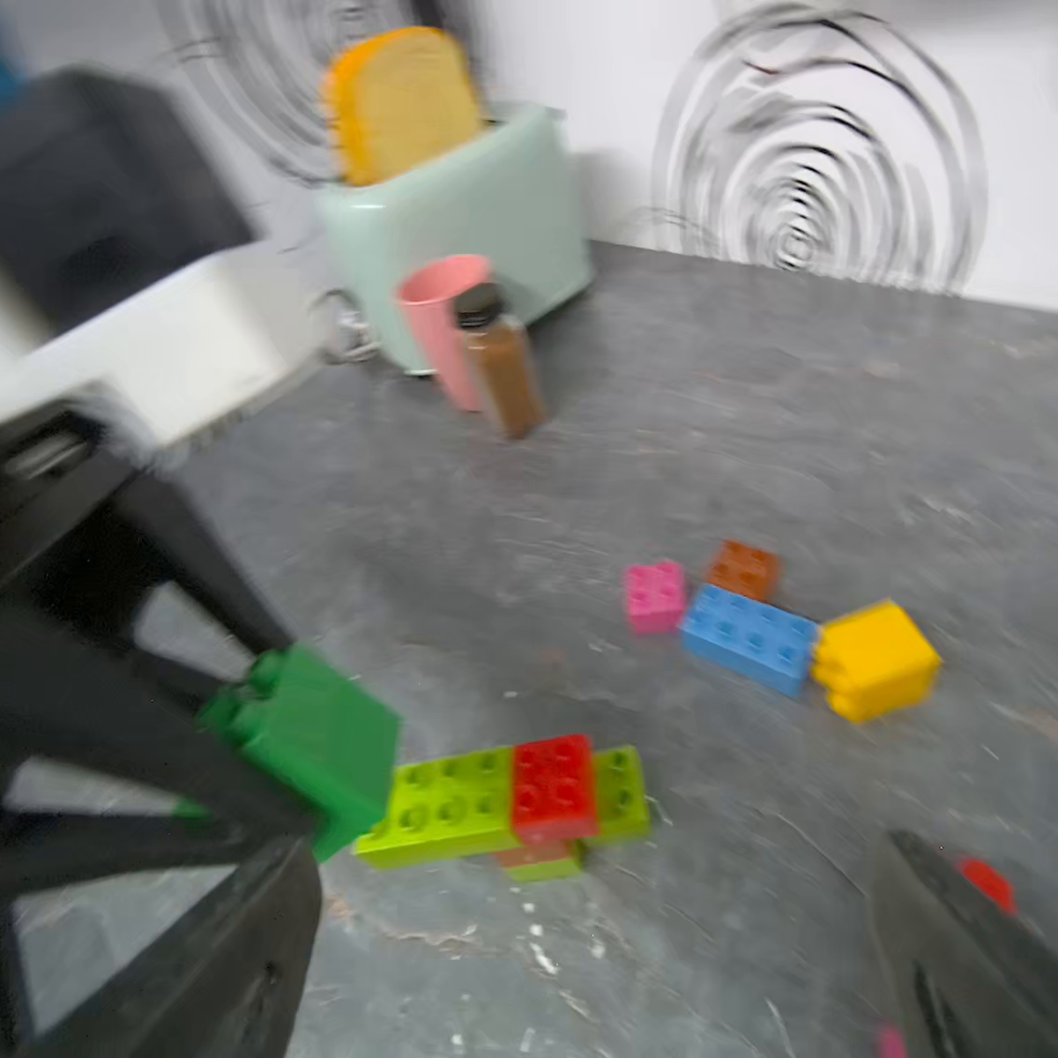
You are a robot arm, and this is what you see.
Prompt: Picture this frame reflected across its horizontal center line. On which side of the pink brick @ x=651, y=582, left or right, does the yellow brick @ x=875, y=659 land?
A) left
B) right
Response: B)

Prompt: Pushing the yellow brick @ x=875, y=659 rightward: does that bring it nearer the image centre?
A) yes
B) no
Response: B)

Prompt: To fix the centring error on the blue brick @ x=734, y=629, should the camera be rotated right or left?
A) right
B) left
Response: A)

